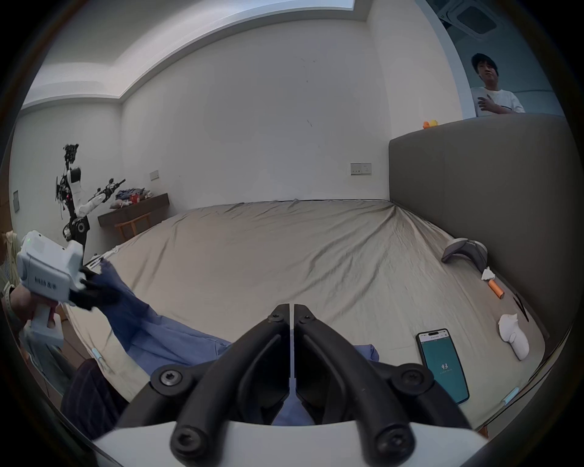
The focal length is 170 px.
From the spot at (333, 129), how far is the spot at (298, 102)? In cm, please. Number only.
35.9
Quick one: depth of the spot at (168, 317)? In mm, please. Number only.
318
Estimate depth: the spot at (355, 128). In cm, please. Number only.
113.6
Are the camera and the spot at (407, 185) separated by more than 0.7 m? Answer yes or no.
yes
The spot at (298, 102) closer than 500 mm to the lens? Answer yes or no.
no
